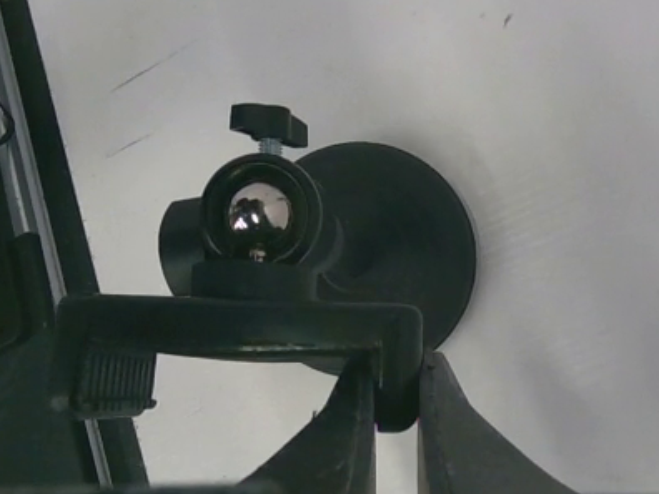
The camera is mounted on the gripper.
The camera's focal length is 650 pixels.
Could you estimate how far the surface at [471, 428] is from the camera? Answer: From the look of it, the surface at [471, 428] is 9.5 cm from the camera.
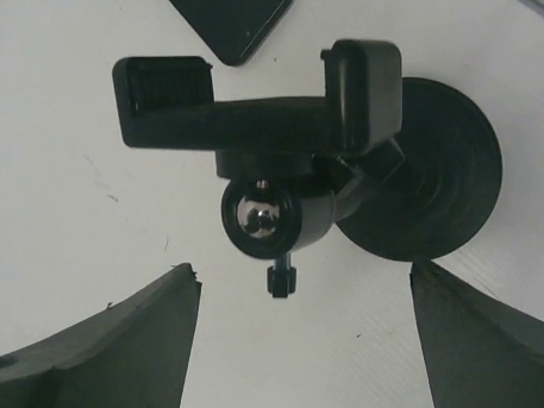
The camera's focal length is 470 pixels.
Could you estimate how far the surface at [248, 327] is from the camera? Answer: From the look of it, the surface at [248, 327] is 35.9 cm from the camera.
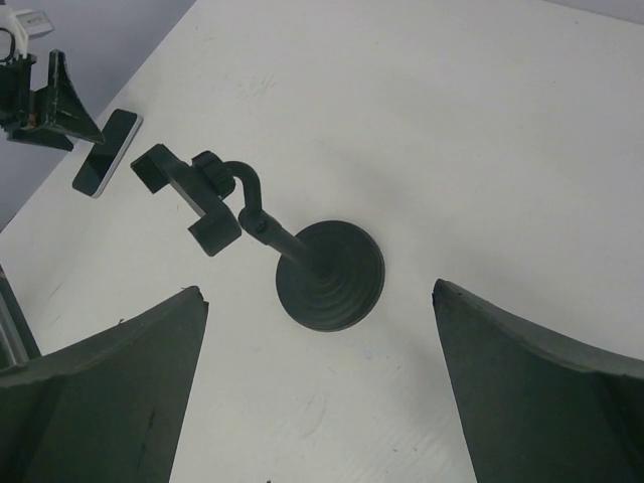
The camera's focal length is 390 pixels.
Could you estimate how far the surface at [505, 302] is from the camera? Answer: From the look of it, the surface at [505, 302] is 33.0 cm from the camera.
